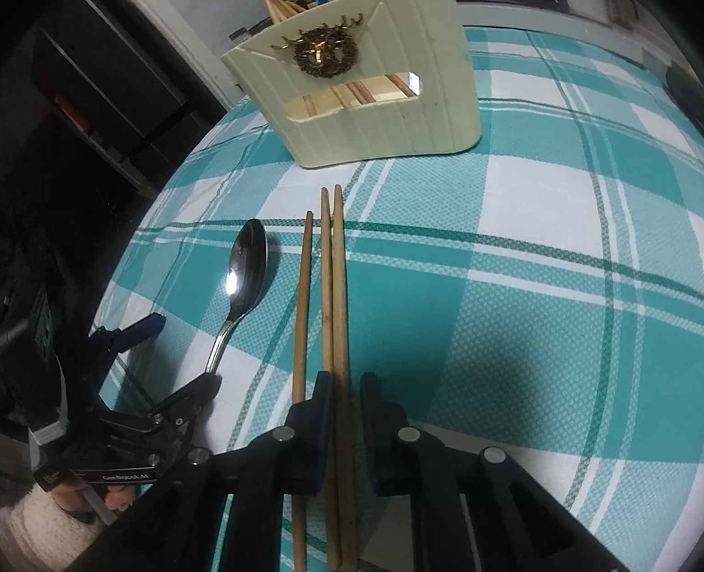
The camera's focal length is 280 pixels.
Operator: How far is the single chopstick located at (303, 301) from the steel spoon located at (248, 269) in cm? Round it.
Robot: 4
Operator: Work out how far the single chopstick located at (303, 301) is from the camera's viewpoint. (Unit: cm) Round it.
Robot: 15
Operator: Please tell me whether the surface at (314, 103) or the surface at (418, 97) is farther from the camera.
Robot: surface at (314, 103)
Operator: Along the viewing direction, how far away is the steel spoon located at (248, 269) in cm? Round it.
Robot: 17
Operator: the depth at the surface at (144, 474) in cm? Round it.
Robot: 9
